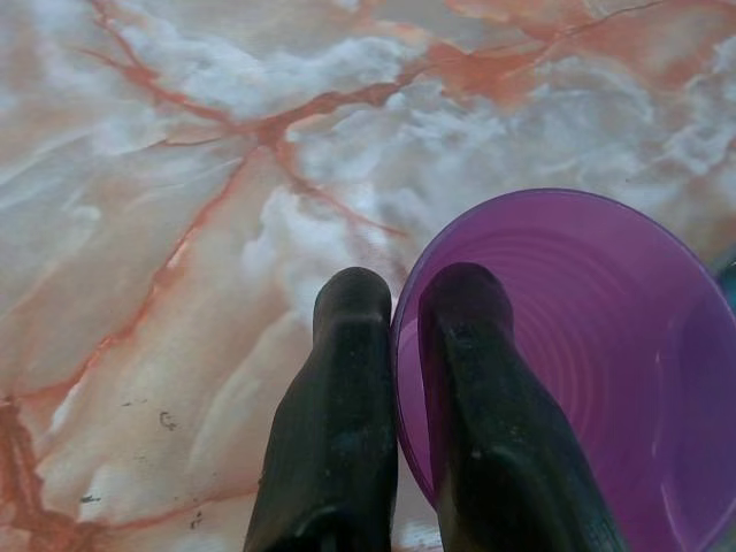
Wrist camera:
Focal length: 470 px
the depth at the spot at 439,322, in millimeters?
82 mm

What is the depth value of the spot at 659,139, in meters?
0.238 m

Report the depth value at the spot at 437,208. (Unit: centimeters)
20.5 cm

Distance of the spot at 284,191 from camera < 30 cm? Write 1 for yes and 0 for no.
1

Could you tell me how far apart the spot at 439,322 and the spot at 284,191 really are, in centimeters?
13.7 cm

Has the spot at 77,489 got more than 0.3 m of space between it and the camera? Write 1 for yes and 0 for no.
0

